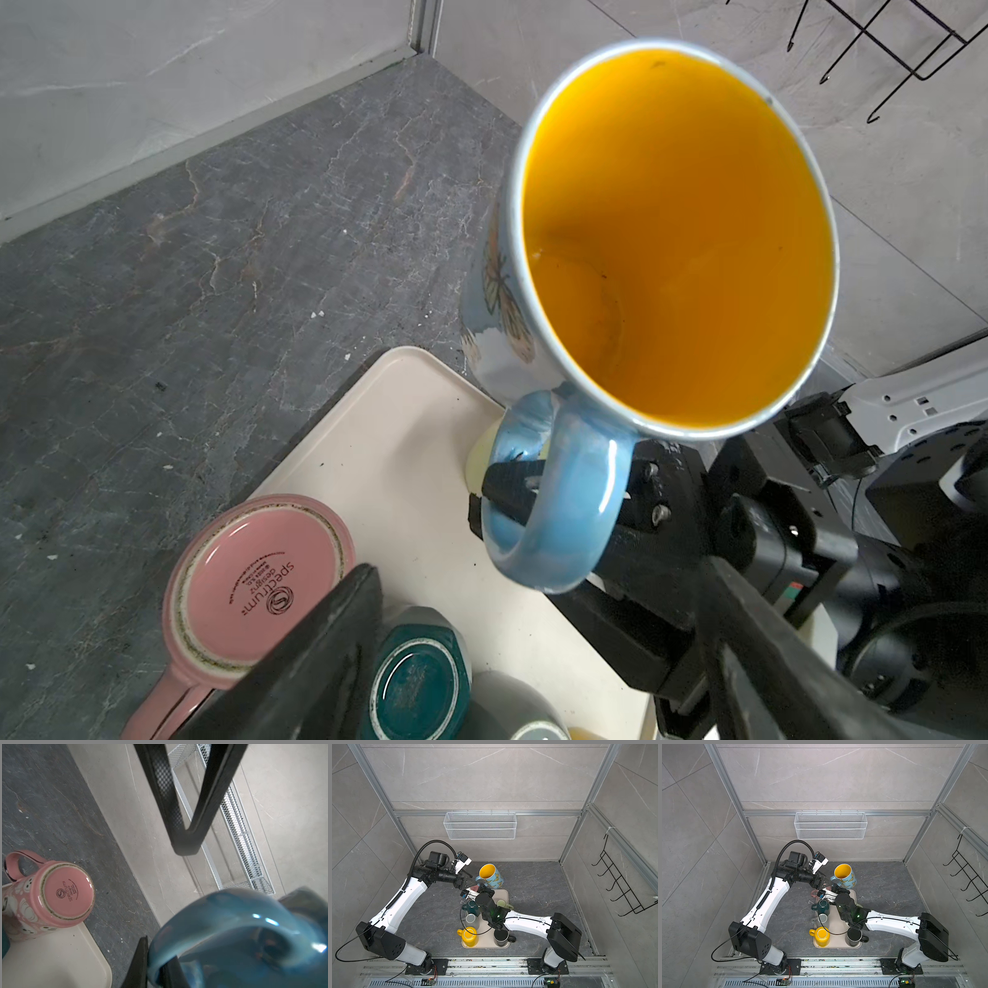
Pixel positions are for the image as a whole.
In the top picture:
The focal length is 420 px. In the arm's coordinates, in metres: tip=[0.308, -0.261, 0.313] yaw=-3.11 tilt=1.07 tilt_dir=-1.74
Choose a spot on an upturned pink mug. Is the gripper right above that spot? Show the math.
Upturned pink mug: at (256, 583)
Where the gripper would land: (537, 590)
Error right in the picture ≈ -0.094 m
Error up in the picture ≈ 0.015 m
Picture right, in the arm's axes = (cos(yaw), sin(yaw)) = (cos(-3.11), sin(-3.11)) = (-1.000, -0.032)
Picture up, in the arm's axes = (-sin(yaw), cos(yaw)) = (0.032, -1.000)
Move = error right * picture right + error up * picture up = -0.094 * (-1.000, -0.032) + 0.015 * (0.032, -1.000) = (0.094, -0.012) m
New position = tip + move = (0.308, -0.261) + (0.094, -0.012) = (0.402, -0.273) m
Distance to move = sqrt(0.094^2 + (-0.012)^2) = 0.095 m
Lined up (within 0.02 m)? 0.095 >= 0.02, so no
